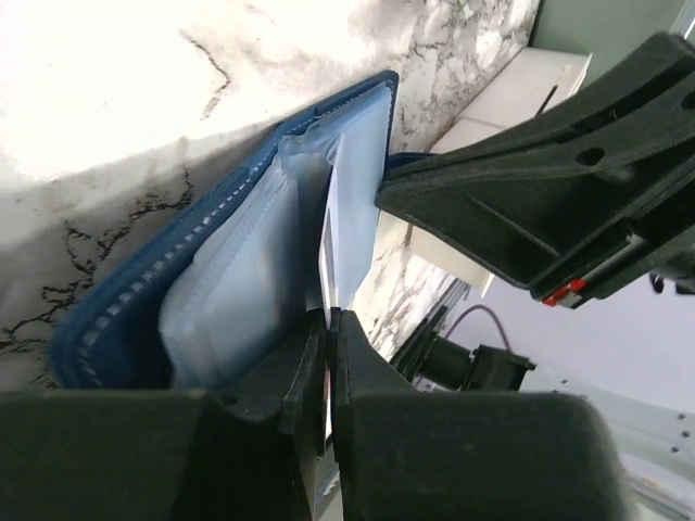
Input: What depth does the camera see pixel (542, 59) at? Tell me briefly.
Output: The picture puts pixel (542, 59) at a depth of 14.4 inches.
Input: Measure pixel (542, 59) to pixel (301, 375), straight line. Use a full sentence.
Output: Measured in 3D, the distance from pixel (542, 59) to pixel (301, 375) is 15.1 inches.
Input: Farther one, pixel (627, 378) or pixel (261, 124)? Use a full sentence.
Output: Out of pixel (627, 378) and pixel (261, 124), the one further from the camera is pixel (627, 378).
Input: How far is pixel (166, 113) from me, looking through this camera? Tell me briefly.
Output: The camera sees pixel (166, 113) at a depth of 3.4 inches.
